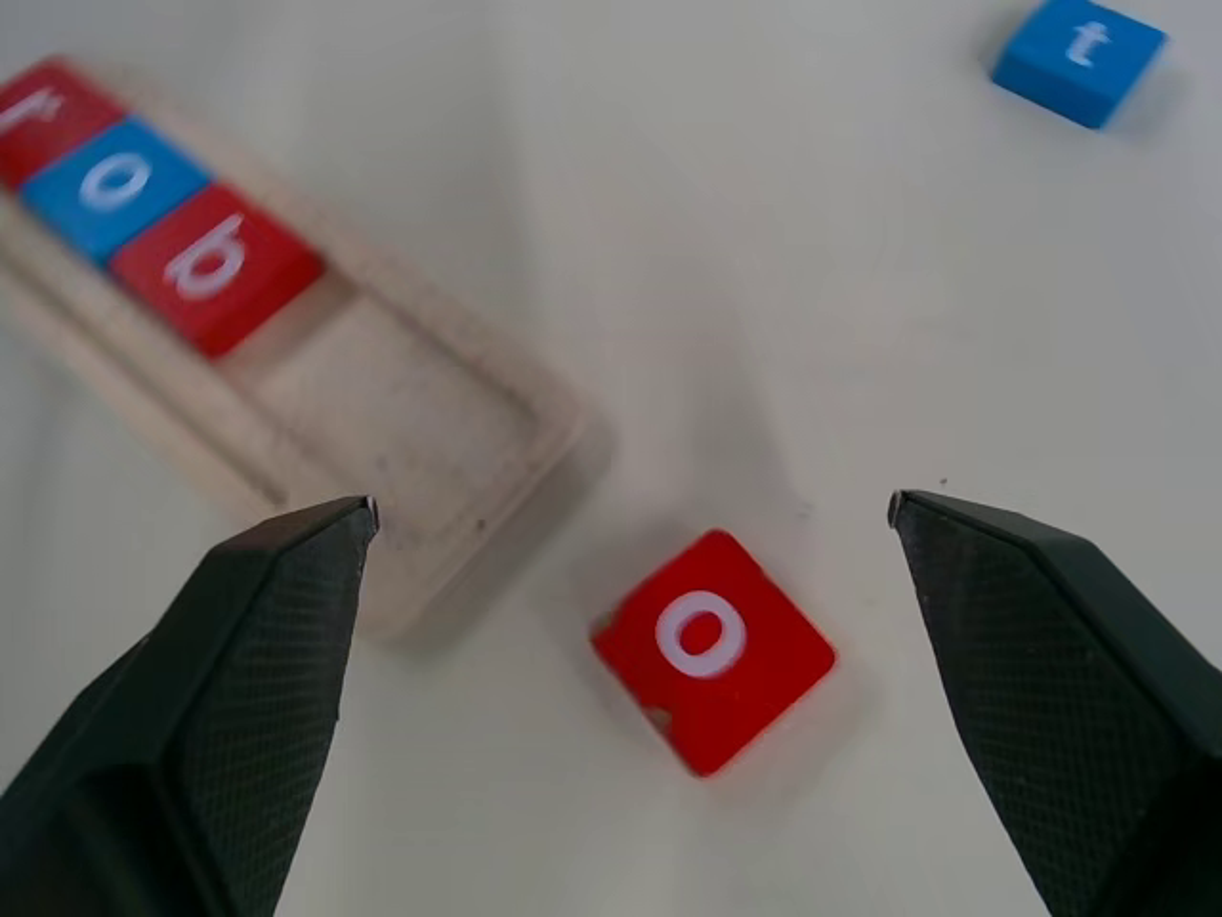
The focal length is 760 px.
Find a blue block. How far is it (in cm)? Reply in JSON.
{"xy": [125, 180], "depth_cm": 17.3}
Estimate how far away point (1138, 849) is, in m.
0.060
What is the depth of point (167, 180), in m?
0.173
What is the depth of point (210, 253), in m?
0.165
